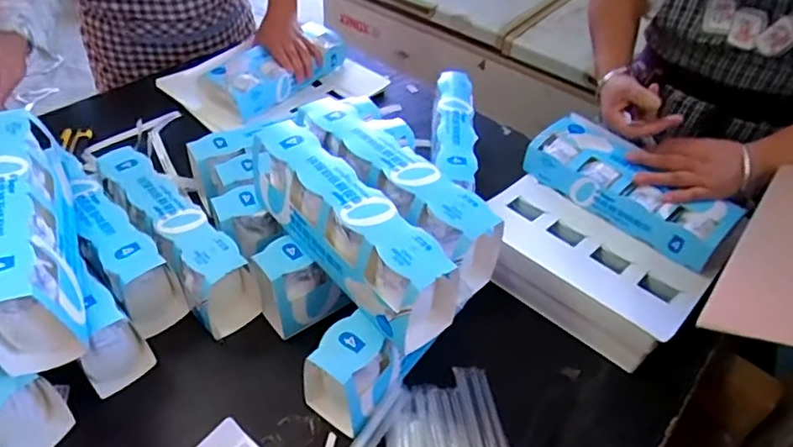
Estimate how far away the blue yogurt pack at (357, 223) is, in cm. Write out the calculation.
Endpoints: (261, 129), (448, 326)
Physical size ≈ 28.0 cm
Size in pixels = sqrt((448 - 261)^2 + (326 - 129)^2) = 272 px
Focal length ≈ 570 px
Distance = focal length * physical size / size in pixels = 570 * 28.0 / 272 = 58.7 cm
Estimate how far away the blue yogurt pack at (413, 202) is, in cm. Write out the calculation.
Endpoints: (323, 98), (482, 287)
Physical size ≈ 27.1 cm
Size in pixels = sqrt((482 - 323)^2 + (287 - 98)^2) = 247 px
Distance = focal length * physical size / size in pixels = 570 * 27.1 / 247 = 62.5 cm
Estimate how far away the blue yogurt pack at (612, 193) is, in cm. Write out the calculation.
Endpoints: (531, 140), (723, 251)
Physical size ≈ 30.4 cm
Size in pixels = sqrt((723 - 531)^2 + (251 - 140)^2) = 222 px
Distance = focal length * physical size / size in pixels = 570 * 30.4 / 222 = 78.1 cm
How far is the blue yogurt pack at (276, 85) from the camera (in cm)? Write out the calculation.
Endpoints: (227, 98), (337, 34)
Physical size ≈ 22.7 cm
Size in pixels = sqrt((337 - 227)^2 + (98 - 34)^2) = 127 px
Distance = focal length * physical size / size in pixels = 570 * 22.7 / 127 = 101.9 cm
